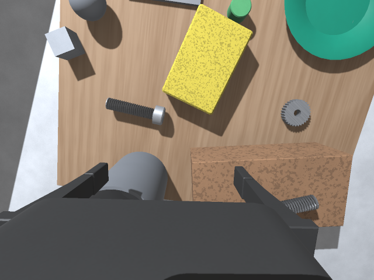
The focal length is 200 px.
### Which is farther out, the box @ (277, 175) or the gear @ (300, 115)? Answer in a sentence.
Between the box @ (277, 175) and the gear @ (300, 115), the object deeper in the scene is the gear.

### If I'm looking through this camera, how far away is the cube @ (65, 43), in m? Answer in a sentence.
From the viewpoint of this photo, the cube @ (65, 43) is 0.234 meters away.

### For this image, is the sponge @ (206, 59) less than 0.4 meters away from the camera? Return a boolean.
True

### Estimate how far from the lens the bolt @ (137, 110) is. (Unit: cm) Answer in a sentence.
In camera coordinates, the bolt @ (137, 110) has a depth of 25.6 centimeters.

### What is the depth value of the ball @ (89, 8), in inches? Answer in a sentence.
From the viewpoint of this photo, the ball @ (89, 8) is 8.6 inches away.

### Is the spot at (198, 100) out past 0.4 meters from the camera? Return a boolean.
False

